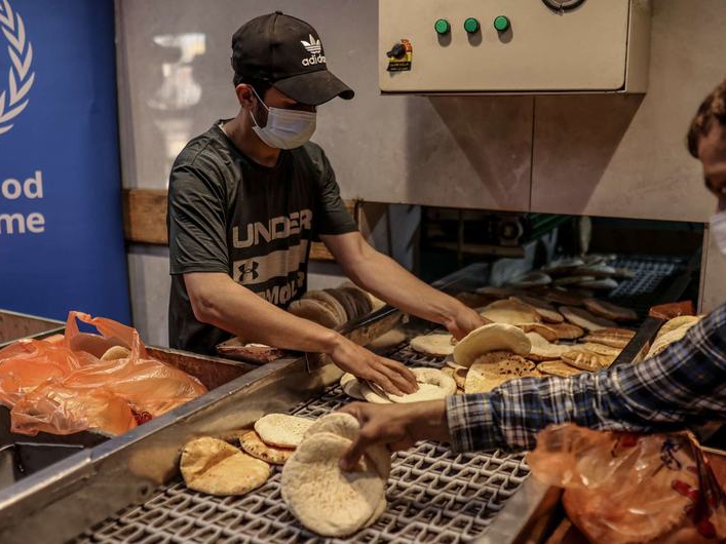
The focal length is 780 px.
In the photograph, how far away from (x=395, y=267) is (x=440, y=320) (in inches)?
11.9

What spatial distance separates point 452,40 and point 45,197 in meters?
2.07

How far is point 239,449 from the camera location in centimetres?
176

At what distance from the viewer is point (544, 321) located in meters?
2.85

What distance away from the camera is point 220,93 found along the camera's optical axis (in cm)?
359

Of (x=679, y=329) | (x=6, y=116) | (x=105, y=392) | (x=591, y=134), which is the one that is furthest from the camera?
(x=6, y=116)

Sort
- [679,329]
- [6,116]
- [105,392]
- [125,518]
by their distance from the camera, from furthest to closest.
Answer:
[6,116], [679,329], [105,392], [125,518]

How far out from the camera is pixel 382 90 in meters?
2.72

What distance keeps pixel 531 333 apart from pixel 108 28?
8.32ft

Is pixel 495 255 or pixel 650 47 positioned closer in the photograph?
pixel 650 47

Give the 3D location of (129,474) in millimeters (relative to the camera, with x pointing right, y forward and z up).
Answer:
(-455, 1505, -396)

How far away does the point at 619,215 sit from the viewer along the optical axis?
2858 millimetres

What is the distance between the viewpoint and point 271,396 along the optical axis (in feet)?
6.41

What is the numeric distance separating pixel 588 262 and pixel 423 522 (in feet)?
9.57

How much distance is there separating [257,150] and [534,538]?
1.49m

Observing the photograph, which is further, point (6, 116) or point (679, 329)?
point (6, 116)

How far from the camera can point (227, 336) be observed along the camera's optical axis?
2509mm

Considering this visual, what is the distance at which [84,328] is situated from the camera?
3580 millimetres

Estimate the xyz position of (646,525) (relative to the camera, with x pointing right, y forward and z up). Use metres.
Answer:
(0.50, 1.41, -0.45)

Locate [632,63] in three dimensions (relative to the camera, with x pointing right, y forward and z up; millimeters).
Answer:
(833, 2450, 648)

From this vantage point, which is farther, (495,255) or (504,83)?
(495,255)

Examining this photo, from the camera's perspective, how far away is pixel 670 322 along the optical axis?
2.50 meters

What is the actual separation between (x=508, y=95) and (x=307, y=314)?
1.14m
